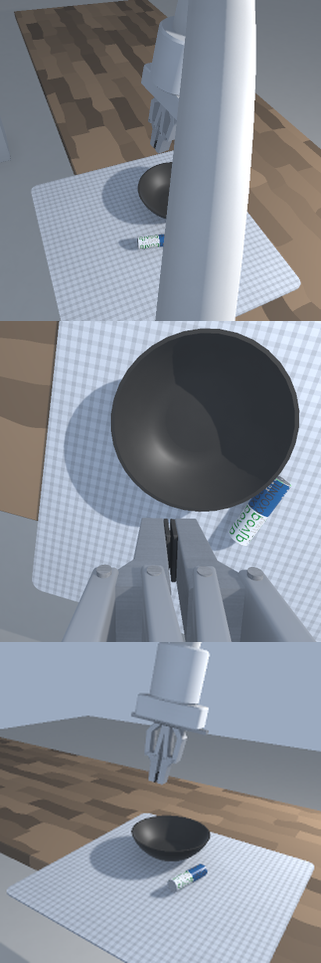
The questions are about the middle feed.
Question: How far ahead of the fingertips is the battery at pixel (258, 511), measured along the gripper's pointing direction?
a: 12 cm
b: 3 cm
c: 8 cm
d: 5 cm
Answer: a

Question: In the left-right direction, how far is the battery at pixel (258, 511) from the fingers?
a: left by 9 cm
b: right by 9 cm
Answer: b

